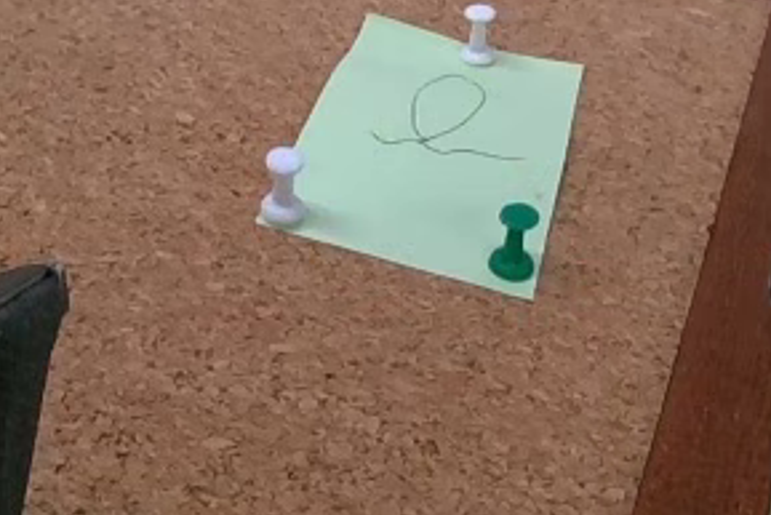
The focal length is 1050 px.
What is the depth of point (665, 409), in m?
0.162
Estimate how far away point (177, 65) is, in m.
0.220
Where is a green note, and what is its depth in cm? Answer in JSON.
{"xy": [422, 140], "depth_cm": 20.7}
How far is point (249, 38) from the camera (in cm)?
23.0
